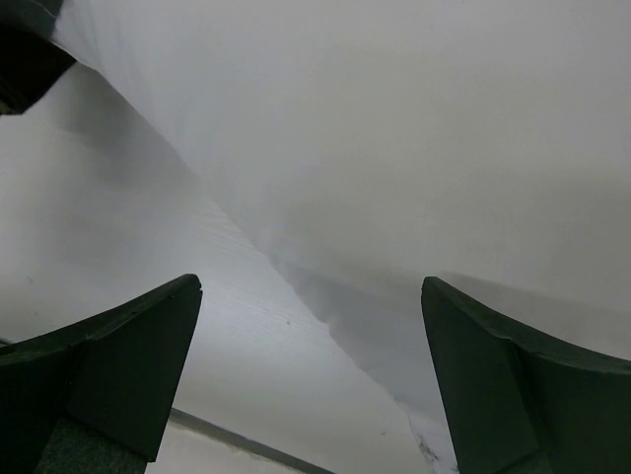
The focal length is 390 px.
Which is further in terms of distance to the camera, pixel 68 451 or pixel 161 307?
pixel 161 307

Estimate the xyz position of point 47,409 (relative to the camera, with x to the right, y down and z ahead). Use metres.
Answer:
(-0.050, 0.031, 0.069)

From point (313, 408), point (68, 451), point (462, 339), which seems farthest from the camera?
point (313, 408)

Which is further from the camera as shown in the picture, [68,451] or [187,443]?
[187,443]

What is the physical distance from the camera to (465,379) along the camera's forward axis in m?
0.10

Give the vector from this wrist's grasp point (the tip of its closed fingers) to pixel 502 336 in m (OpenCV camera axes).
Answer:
(0.046, 0.004, -0.062)

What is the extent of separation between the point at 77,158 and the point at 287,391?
0.33 meters

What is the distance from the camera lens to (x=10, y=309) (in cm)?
44.5

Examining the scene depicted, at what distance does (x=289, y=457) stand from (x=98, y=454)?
355 mm

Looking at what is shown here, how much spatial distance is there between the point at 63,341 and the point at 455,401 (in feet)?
0.33

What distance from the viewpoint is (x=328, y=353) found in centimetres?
37.2

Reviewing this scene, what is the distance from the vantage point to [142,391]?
0.10 m

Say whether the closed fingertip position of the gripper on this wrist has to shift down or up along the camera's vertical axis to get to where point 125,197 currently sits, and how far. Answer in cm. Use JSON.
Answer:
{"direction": "up", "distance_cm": 5.7}

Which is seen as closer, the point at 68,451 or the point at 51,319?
the point at 68,451

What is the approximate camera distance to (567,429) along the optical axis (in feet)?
0.20

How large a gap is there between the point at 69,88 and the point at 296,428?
421 mm

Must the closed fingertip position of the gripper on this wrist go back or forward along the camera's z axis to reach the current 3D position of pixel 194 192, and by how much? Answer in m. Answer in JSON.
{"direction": "forward", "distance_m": 0.233}

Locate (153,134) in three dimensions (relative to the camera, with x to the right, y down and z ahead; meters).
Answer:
(-0.172, -0.099, 0.386)

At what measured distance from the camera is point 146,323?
0.347 feet

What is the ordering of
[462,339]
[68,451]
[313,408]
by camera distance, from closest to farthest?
[68,451]
[462,339]
[313,408]

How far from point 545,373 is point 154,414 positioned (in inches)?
4.01

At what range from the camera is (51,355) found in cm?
7.1

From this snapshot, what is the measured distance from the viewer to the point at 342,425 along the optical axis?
0.38 meters

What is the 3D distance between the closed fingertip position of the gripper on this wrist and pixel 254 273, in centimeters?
23.9

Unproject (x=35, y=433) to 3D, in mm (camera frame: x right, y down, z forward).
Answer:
(-50, 35, 67)

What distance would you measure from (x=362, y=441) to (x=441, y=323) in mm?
304

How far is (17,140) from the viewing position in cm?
41.8
